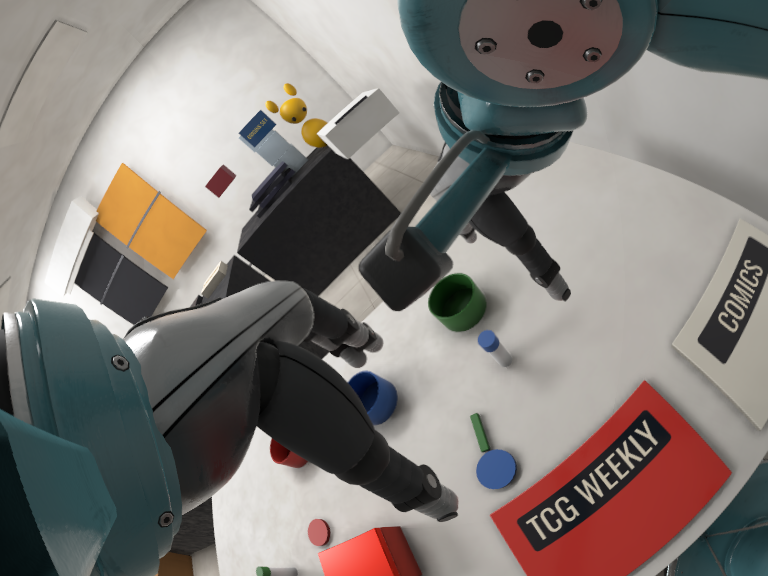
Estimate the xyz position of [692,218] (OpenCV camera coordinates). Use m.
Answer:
(0.495, -0.111, 0.303)

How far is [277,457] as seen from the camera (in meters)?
0.571

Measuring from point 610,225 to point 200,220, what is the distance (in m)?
3.698

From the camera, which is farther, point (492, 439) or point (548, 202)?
point (548, 202)

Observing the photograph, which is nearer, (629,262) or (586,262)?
(629,262)

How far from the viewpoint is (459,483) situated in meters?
0.362

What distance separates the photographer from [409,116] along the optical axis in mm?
2223

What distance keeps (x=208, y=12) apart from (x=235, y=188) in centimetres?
210.3

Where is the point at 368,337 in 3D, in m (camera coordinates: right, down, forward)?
(-0.010, 0.031, 0.190)

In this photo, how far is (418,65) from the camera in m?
1.411

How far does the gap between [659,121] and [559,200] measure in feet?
1.785

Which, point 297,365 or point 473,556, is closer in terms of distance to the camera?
point 297,365

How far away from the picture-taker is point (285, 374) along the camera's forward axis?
7.8 centimetres

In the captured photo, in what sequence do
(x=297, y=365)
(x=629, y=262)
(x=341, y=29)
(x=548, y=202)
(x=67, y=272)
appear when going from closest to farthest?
(x=297, y=365) → (x=629, y=262) → (x=548, y=202) → (x=341, y=29) → (x=67, y=272)

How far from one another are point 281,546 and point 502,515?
1.561 feet

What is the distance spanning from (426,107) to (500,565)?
7.379ft

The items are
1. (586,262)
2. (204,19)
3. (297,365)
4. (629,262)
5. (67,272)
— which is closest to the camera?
(297,365)

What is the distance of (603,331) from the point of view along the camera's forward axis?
1.139 feet

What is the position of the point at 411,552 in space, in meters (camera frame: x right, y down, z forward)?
(0.040, 0.384, 0.327)

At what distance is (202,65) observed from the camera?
7.195 ft

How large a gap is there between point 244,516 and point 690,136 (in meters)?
1.557

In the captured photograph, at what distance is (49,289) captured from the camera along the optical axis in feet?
8.038

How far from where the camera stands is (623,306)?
13.45 inches
